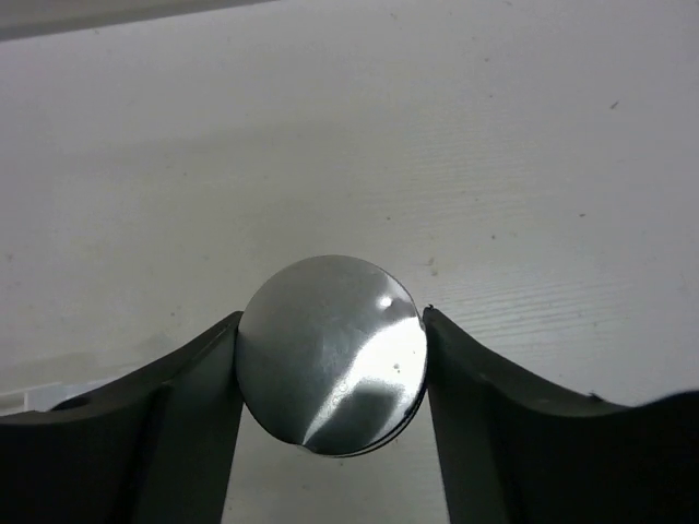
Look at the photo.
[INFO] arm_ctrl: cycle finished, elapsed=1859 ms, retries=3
Say how much deeper the spot at pixel <135, 155> sits than the silver cap at <330, 354>.
Answer: 20.3 centimeters
What is the direct line distance between the spot at pixel <457, 107> and the spot at pixel <600, 241>?
Answer: 13.7 centimeters
How far do you reckon the spot at pixel <107, 249> is from the spot at pixel <259, 128>?
Answer: 14.0 centimeters
what's the real distance the spot at pixel <135, 155> to the silver cap at <330, 354>
Answer: 27.8 centimeters
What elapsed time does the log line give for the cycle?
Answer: 1859 ms
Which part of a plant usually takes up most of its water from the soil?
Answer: The roots
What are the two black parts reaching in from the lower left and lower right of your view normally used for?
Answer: They are gripper fingers, used for grasping and holding objects.
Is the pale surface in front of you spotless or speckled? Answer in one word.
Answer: Speckled
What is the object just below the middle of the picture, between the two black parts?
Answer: It is a shiny, round silver disc that looks like a metal cap or lid.
